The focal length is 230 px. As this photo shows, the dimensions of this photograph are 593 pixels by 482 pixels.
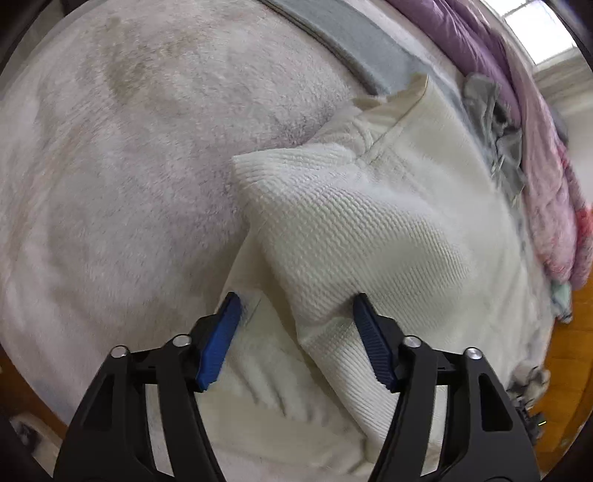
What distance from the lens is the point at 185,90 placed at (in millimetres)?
136

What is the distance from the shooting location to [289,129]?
157mm

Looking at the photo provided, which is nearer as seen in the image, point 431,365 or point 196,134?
point 431,365

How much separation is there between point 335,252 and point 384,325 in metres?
0.040

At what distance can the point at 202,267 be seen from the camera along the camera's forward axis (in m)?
0.135

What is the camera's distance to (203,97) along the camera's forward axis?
14.0 centimetres

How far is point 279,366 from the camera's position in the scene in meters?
0.132

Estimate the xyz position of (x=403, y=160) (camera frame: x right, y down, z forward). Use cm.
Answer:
(7.2, -5.2, 13.5)

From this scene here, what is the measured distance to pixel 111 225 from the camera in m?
0.116

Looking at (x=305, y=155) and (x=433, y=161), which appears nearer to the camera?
(x=305, y=155)

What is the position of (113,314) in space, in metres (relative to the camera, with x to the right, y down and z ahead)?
(-0.128, 0.053, 0.112)

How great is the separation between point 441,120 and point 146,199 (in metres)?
0.237

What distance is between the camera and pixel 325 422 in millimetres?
140

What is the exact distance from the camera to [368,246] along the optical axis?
0.105 m

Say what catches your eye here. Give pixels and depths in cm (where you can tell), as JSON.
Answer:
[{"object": "grey garment", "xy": [493, 122]}, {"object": "grey band", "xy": [352, 41]}, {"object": "white plush blanket", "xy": [130, 185], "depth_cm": 12.2}, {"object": "cream waffle-knit garment", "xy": [356, 223], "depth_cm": 10.2}]

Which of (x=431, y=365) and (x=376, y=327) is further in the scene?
(x=376, y=327)

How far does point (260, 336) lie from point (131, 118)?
7.39 inches
